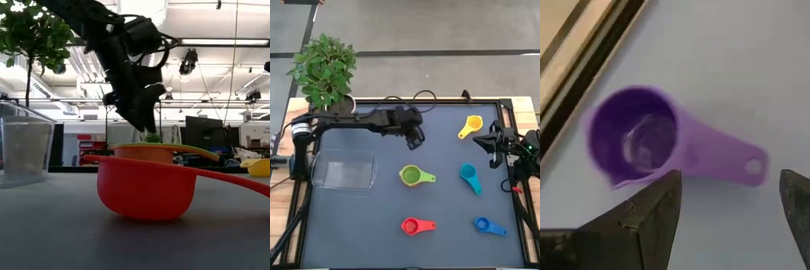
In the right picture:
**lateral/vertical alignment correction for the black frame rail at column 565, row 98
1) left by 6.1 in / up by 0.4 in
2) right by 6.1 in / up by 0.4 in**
1

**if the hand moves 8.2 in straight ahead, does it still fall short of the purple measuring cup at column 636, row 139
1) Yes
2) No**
2

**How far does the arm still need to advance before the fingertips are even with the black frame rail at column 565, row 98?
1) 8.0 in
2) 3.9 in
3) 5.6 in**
3

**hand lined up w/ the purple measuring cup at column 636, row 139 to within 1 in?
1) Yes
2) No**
2

